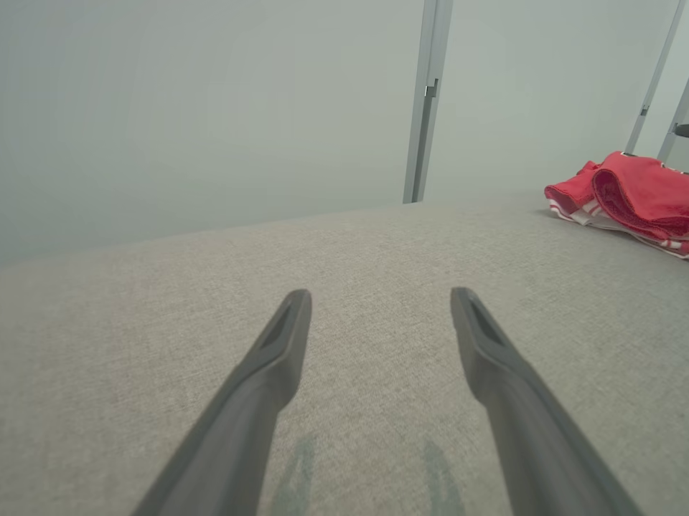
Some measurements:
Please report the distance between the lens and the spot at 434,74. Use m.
Depth: 0.699 m.
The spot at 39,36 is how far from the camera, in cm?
The spot at 39,36 sits about 43.6 cm away.
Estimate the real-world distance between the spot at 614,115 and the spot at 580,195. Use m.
Estimated: 0.945 m.
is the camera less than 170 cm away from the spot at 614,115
yes
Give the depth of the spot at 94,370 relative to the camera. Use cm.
Roughly 16.0 cm.
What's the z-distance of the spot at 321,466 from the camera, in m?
0.121 m from the camera.
